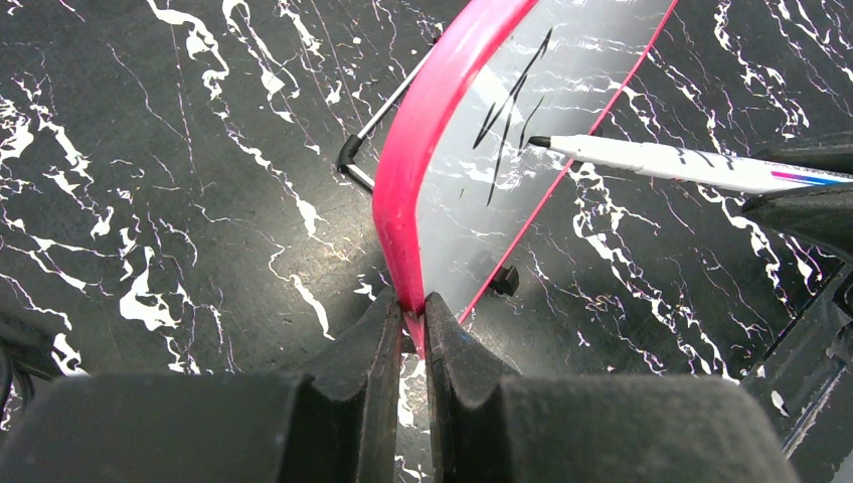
Q1. Where does the marker at pixel (747, 175) sit, left or right, with respect to the gripper?
A1. right

Q2. How far forward of the tool tip is the marker at pixel (747, 175), along the tool axis?
A2. 17 mm

